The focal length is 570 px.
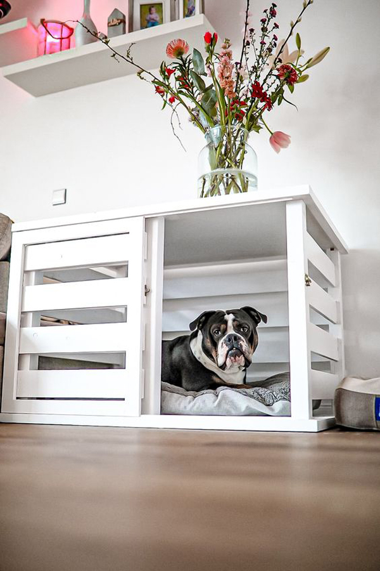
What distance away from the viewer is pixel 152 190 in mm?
2271

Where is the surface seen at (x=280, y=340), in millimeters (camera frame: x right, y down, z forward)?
(306, 186, 1921)

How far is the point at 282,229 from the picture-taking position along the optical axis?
163 cm

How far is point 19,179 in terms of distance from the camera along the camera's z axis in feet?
8.46

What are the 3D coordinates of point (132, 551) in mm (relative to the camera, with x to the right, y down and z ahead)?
(-28, 127, 271)

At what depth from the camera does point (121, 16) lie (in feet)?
7.61

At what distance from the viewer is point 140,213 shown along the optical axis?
151 centimetres

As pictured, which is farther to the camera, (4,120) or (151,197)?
(4,120)

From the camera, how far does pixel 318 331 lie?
1.45 metres

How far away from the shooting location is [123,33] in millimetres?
2309

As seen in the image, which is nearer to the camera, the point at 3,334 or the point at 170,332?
the point at 3,334

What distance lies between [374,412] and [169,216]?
71 cm

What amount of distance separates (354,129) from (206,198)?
0.82 meters

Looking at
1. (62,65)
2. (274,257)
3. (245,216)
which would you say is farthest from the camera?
(62,65)

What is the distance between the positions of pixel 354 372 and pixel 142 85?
56.7 inches

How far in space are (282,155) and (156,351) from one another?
3.29ft

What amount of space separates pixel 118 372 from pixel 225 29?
1514 mm

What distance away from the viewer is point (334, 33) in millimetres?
2086

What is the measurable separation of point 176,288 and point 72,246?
0.56 meters

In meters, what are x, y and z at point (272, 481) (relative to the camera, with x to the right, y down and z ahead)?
(0.07, 0.18, 0.51)

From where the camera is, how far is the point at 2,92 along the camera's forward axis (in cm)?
272

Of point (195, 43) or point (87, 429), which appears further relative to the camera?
point (195, 43)

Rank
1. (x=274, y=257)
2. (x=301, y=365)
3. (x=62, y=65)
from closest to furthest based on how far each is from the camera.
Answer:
(x=301, y=365)
(x=274, y=257)
(x=62, y=65)
